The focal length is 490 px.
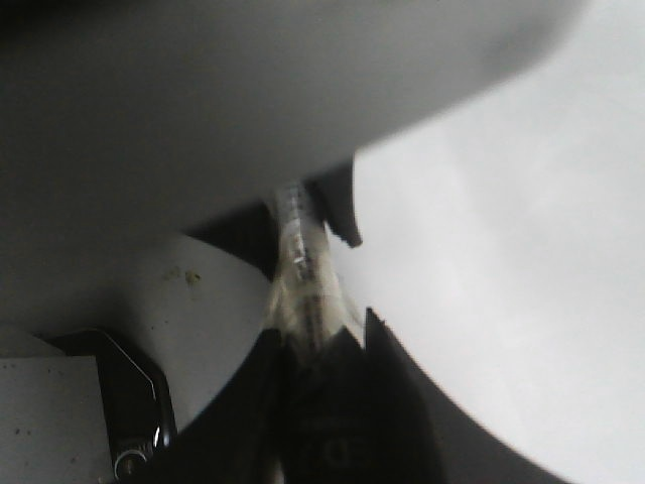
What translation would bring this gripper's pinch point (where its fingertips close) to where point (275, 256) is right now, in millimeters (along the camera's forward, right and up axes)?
(27, -16, 24)

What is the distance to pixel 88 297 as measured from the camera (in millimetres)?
1059

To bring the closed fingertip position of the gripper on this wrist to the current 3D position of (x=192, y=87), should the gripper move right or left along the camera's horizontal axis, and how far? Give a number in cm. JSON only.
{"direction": "left", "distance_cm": 3.2}

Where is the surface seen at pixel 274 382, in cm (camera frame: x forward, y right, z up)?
(9.0, -0.8, -2.7)

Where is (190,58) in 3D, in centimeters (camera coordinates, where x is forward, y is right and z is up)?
(11.0, -2.8, 3.8)

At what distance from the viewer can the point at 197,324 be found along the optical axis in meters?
1.077

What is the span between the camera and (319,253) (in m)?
0.128

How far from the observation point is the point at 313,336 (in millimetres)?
107

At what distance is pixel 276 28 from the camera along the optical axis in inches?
4.23

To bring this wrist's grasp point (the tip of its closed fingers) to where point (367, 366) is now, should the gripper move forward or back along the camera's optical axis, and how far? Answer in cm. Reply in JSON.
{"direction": "back", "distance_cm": 2.2}

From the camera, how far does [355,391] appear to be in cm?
8.8

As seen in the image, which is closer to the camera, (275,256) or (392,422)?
(392,422)

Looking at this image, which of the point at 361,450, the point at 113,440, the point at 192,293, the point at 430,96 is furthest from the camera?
the point at 192,293

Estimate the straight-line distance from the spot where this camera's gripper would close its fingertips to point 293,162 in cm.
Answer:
5.0

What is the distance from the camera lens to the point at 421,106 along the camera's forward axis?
18.2cm

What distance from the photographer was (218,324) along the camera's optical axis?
3.559 feet

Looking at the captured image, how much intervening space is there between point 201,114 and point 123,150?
0.84 inches

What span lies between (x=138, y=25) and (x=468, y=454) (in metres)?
0.106

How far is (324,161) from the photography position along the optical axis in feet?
0.405

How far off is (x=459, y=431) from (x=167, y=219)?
8.6 centimetres

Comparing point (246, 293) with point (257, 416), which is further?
point (246, 293)

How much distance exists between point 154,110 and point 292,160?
1.33 inches

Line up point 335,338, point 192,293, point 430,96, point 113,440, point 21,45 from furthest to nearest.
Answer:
point 192,293
point 113,440
point 430,96
point 21,45
point 335,338

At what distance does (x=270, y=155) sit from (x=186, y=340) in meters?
1.009

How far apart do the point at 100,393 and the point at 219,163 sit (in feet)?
2.709

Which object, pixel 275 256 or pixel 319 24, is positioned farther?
pixel 275 256

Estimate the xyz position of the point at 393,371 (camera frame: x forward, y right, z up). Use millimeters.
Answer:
(88, 13, -25)
